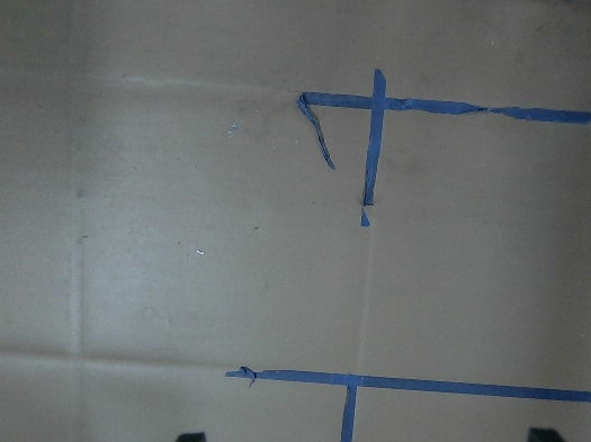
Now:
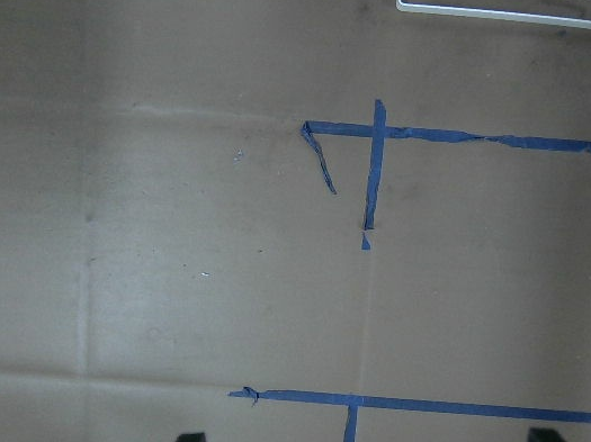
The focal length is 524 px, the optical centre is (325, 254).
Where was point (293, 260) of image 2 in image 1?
[290, 237]
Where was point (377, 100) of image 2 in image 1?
[377, 70]
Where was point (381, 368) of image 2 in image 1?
[380, 347]
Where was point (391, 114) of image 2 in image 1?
[391, 84]
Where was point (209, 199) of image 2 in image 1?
[203, 174]
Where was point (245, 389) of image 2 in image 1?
[243, 369]
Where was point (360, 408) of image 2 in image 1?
[360, 388]
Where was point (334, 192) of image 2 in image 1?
[333, 167]
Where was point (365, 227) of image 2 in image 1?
[364, 203]
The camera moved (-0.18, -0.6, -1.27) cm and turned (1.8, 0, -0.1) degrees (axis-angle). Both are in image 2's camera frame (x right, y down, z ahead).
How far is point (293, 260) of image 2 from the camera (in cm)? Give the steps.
Match in image 1: (290, 237)
Lens distortion: small
Without the rotation = (290, 237) rotated by (-1.8, 0, 0.1) degrees = (290, 253)
Parallax in y = 253 - 260 = -7 px, too small to triangulate
Estimated depth ≈ 46.2 cm
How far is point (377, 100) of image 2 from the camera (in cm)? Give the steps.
Match in image 1: (377, 70)
Lens distortion: small
Without the rotation = (377, 70) rotated by (-1.8, 0, 0.1) degrees = (377, 88)
Parallax in y = 88 - 100 = -12 px
Pixels from centre = 88 - 254 = -166 px
Depth = (focal length · move down - pixels from centre · move ahead) / parallax = (524 · (-0.6) - (-166) · (-1.27)) / (-12) = (-314.4 - 210.82) / (-12) = -525.22 / (-12) = 43.8 cm
